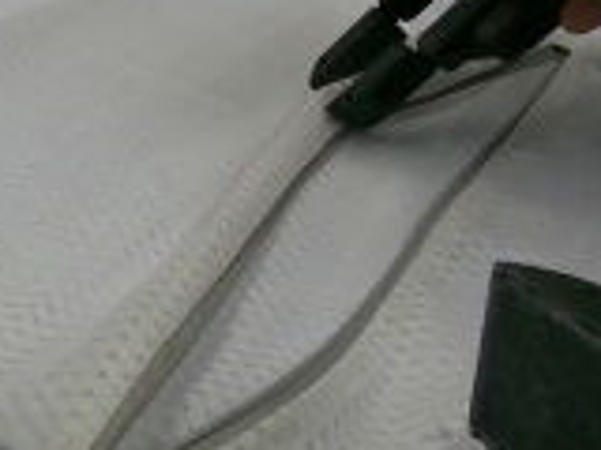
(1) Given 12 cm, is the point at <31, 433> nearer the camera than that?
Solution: nope
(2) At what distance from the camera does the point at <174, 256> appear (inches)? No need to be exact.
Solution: About 11 in.
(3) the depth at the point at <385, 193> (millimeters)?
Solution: Estimated at 347 mm.
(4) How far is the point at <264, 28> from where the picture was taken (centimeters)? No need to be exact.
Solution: The camera is 45 cm from the point at <264, 28>.
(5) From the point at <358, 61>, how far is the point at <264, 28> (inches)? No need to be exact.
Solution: I'd say 4 in.
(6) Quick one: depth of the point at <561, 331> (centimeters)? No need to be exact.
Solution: Its depth is about 9 cm.
